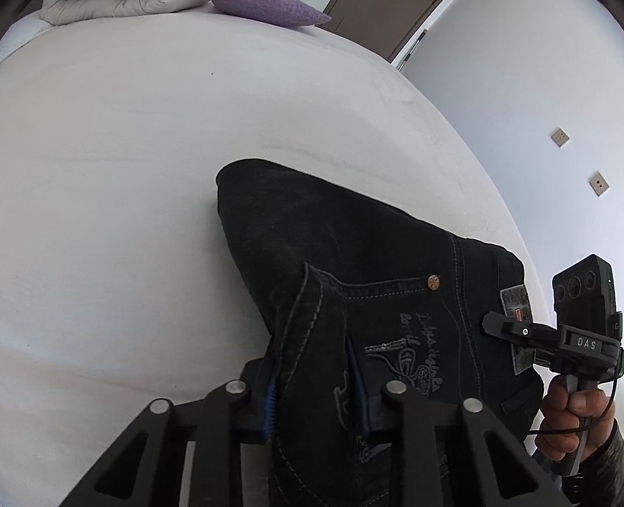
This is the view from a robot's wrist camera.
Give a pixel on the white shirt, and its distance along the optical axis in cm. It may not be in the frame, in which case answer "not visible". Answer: not visible
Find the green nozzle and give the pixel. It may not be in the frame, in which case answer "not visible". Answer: not visible
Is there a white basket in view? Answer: nope
